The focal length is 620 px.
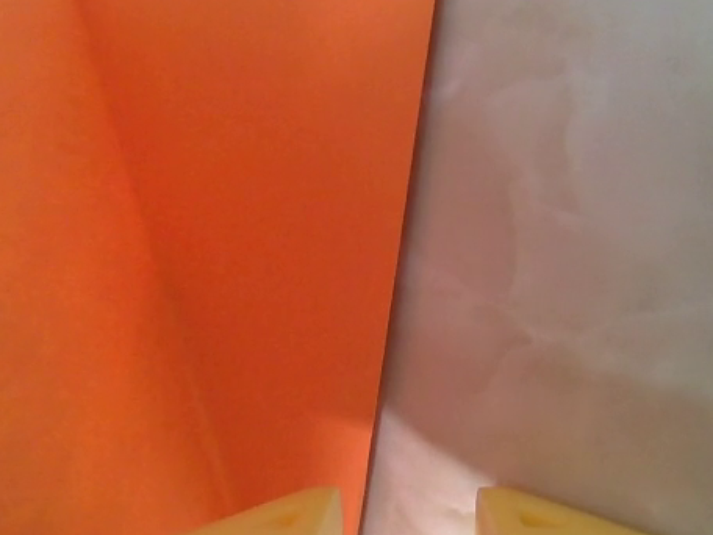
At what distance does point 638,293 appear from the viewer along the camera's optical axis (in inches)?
2.62

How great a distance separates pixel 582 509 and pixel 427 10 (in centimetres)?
6.9

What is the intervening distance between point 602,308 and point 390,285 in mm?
36

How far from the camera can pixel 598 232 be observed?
69mm

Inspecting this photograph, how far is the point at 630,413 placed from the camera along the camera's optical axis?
0.07m

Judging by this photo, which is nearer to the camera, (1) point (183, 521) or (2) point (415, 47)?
(2) point (415, 47)

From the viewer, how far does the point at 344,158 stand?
0.10 meters

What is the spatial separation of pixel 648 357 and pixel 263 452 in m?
0.08

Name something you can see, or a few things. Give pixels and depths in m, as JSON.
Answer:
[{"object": "paper", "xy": [141, 216], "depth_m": 0.124}]

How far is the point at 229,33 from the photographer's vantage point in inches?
4.09

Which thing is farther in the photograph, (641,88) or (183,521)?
(183,521)

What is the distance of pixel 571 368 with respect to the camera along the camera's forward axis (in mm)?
76

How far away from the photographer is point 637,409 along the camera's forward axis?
0.228ft

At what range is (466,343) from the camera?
90 millimetres

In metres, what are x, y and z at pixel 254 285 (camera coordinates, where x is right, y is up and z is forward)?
(-0.018, -0.003, 0.114)

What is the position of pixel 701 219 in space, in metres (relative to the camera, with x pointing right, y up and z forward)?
(0.035, 0.005, 0.060)

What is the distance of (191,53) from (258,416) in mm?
69

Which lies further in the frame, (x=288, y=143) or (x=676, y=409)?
(x=288, y=143)
